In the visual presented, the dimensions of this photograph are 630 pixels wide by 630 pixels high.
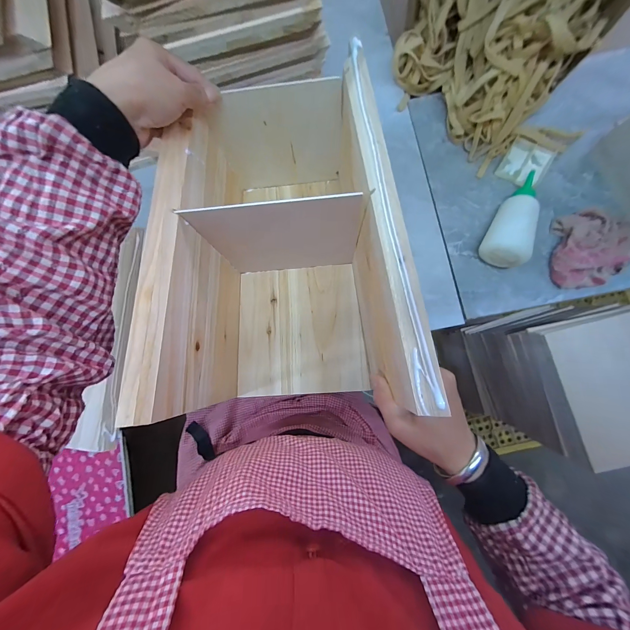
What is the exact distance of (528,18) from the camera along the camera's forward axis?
382mm

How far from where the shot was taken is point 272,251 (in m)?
0.450

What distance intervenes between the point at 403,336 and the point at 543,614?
0.268 metres

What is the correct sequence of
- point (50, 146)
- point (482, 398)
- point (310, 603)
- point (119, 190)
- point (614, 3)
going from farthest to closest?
point (482, 398) → point (614, 3) → point (119, 190) → point (50, 146) → point (310, 603)

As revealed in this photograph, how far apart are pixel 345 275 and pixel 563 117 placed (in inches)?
18.08

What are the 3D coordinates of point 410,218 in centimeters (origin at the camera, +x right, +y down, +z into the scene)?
(15.9, -16.1, 45.9)

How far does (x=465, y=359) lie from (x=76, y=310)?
2.243 ft

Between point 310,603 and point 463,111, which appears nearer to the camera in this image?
point 310,603

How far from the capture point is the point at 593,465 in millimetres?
360

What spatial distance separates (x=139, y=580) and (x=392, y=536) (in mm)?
159

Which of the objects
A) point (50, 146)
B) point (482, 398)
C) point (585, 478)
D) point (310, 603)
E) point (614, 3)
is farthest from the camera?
point (585, 478)

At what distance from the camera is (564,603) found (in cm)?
23.5

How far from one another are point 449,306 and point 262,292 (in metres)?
0.300

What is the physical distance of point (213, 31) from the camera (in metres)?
0.338

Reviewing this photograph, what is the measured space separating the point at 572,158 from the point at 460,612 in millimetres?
621

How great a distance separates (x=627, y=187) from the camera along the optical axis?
1.337 feet

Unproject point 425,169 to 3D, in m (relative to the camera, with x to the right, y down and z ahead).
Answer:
(0.189, -0.249, 0.469)

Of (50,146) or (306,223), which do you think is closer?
(50,146)

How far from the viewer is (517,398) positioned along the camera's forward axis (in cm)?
48.4

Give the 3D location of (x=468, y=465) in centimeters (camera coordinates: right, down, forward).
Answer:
(14.9, 14.5, 26.5)

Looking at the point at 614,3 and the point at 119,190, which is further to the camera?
the point at 614,3

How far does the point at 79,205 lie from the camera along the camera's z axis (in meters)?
0.205

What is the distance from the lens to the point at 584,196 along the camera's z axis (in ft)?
1.426
